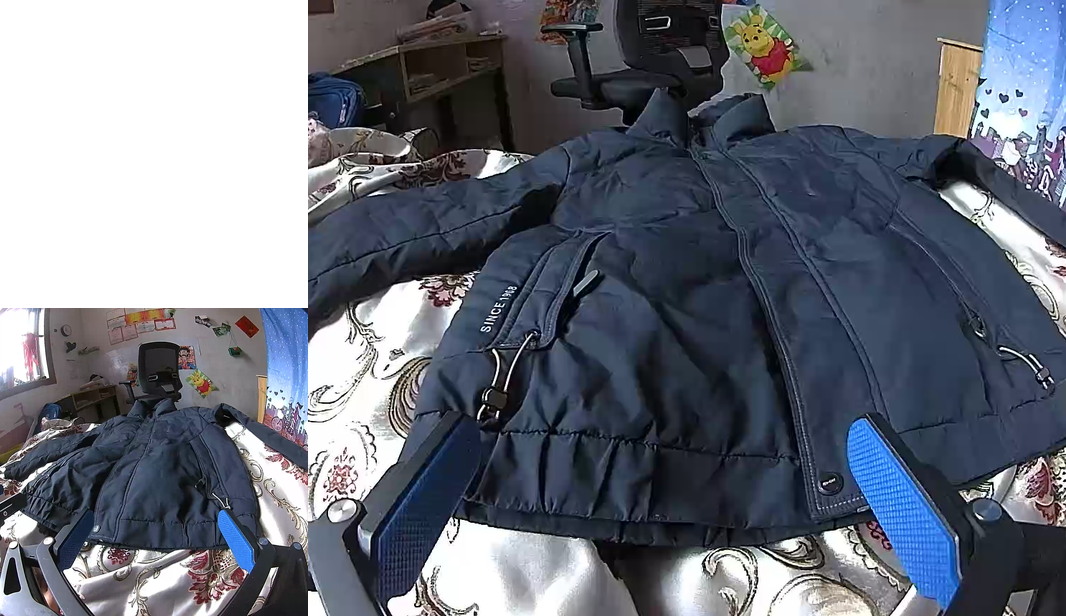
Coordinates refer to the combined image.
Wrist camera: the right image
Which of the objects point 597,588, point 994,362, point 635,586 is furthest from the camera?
point 994,362

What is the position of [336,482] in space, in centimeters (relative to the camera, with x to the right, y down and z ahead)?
(-21.8, 11.4, 19.7)

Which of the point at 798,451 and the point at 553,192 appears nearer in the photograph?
the point at 798,451

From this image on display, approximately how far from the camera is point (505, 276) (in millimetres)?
300

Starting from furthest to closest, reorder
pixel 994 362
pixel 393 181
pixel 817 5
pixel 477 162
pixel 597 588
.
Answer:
pixel 817 5, pixel 477 162, pixel 393 181, pixel 994 362, pixel 597 588

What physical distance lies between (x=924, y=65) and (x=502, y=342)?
262.2 cm

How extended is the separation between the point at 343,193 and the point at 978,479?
71.2 centimetres

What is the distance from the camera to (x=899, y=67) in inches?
76.52

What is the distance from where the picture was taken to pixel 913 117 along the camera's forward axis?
2111mm

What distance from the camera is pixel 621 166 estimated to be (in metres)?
0.562

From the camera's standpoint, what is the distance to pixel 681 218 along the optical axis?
0.430m

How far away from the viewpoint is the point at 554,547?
16.4cm

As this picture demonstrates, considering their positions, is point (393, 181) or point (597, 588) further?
point (393, 181)

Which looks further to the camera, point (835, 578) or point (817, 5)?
point (817, 5)

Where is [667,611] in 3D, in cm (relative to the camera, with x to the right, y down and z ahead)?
(-0.7, 14.3, 17.2)

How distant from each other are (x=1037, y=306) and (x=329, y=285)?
2.147 ft

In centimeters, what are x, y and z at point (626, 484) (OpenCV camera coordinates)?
(-2.6, 7.9, 18.5)

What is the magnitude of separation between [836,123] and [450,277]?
2220 millimetres

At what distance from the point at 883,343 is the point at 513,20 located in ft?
7.012

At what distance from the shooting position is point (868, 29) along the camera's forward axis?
1824 millimetres

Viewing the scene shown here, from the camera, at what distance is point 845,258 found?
1.168 feet

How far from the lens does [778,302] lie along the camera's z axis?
1.044 feet
